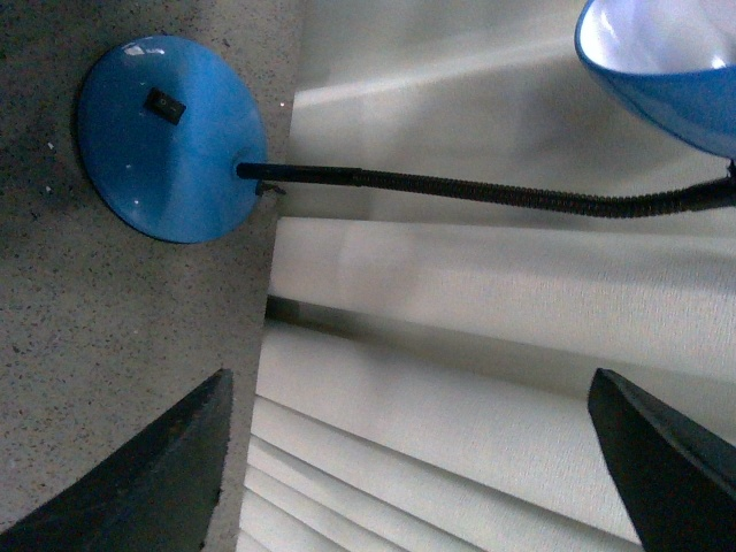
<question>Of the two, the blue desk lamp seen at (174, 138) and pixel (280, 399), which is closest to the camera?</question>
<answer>the blue desk lamp seen at (174, 138)</answer>
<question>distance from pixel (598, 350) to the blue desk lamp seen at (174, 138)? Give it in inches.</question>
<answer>around 11.5 inches</answer>
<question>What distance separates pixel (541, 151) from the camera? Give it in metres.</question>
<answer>around 0.293 metres</answer>
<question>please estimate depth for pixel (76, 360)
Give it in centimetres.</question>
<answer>around 28.5 centimetres</answer>
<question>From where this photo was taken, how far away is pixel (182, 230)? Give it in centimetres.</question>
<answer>around 32.2 centimetres</answer>
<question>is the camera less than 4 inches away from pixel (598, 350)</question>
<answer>nope</answer>
